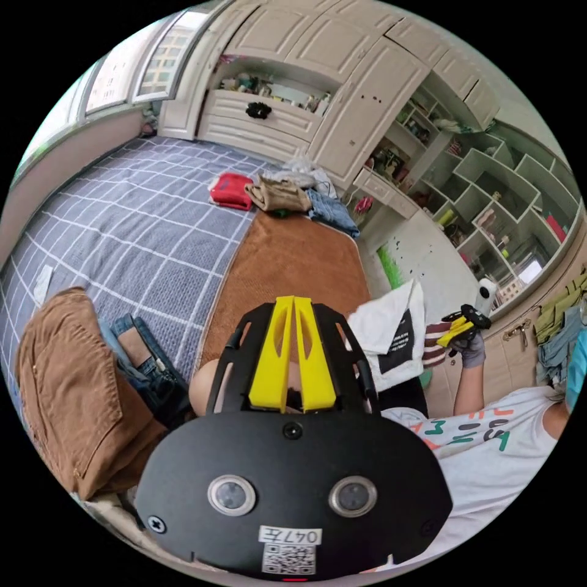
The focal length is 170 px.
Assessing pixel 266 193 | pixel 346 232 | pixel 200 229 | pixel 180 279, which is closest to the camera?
pixel 180 279

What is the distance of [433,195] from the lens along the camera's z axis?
225.8 cm

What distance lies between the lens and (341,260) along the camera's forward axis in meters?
1.304

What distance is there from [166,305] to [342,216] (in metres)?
1.676

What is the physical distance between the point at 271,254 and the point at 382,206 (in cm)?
307.9

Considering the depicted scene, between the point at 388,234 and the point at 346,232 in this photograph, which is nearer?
the point at 346,232

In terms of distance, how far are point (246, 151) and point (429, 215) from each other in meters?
2.906

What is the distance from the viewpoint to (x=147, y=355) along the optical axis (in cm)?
43.4

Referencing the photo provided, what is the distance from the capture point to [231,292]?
77.0 centimetres

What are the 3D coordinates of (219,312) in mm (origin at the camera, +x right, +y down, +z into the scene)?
(-324, 57, 690)

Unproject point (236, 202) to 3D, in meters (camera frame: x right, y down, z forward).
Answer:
(-0.434, -0.721, 1.119)

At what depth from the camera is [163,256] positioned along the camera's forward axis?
2.310 feet

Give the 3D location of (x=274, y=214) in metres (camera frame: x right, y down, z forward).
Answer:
(-0.164, -0.677, 1.272)

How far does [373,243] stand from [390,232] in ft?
1.532

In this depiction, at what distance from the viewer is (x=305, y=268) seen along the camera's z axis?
108.1cm

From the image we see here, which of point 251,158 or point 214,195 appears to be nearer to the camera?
point 214,195

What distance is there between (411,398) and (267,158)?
277.2 centimetres

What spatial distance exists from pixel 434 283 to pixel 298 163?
2350 mm

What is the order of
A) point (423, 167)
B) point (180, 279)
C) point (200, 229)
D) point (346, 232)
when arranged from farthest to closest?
point (423, 167) → point (346, 232) → point (200, 229) → point (180, 279)

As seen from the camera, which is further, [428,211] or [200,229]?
[428,211]

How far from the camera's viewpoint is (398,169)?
7.613 ft

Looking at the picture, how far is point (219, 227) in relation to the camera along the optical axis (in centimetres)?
97.2

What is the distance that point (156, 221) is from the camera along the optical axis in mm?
787
